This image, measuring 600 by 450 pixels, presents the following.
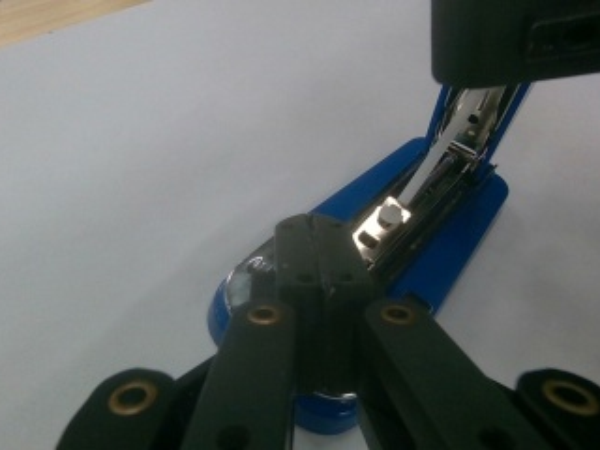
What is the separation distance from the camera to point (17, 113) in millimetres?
175

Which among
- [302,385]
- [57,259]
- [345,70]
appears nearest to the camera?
[302,385]

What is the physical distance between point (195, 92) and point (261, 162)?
0.194 ft

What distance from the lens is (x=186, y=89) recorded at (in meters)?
0.205

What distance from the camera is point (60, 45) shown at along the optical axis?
8.37 inches

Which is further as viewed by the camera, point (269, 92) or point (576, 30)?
point (269, 92)

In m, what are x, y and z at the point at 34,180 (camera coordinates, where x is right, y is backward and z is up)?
(-0.105, -0.153, 0.017)

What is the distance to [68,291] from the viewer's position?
127mm

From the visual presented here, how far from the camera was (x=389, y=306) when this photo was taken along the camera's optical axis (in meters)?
0.073

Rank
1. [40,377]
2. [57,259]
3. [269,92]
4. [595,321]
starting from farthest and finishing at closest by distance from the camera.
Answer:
[269,92] → [595,321] → [57,259] → [40,377]

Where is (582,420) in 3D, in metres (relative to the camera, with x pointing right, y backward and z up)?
(0.036, -0.055, -0.025)

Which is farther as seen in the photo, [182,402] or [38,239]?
[38,239]

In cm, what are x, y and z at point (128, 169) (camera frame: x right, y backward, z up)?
(-7.2, -16.4, 2.3)

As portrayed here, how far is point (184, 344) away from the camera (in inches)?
4.85

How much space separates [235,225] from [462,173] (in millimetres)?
86

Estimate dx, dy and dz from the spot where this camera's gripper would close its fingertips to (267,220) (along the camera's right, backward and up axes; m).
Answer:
(-0.014, -0.046, 0.009)

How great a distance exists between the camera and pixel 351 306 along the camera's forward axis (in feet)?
0.262

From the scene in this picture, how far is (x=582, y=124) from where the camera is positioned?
24.0 centimetres

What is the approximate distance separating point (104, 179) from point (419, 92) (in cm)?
17.5

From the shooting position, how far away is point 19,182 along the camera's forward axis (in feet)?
0.495

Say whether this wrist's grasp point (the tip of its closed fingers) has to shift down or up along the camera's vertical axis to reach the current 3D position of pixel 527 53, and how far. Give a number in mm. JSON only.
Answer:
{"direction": "up", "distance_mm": 45}

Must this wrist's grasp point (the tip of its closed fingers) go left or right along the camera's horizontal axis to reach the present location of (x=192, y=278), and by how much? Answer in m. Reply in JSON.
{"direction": "left", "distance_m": 0.038}

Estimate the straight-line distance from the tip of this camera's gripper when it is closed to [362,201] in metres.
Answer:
0.049

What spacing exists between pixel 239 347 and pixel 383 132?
167 mm

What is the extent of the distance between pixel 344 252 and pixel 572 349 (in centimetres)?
10.7

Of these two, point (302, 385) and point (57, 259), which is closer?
point (302, 385)

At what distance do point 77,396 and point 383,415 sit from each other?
87 mm
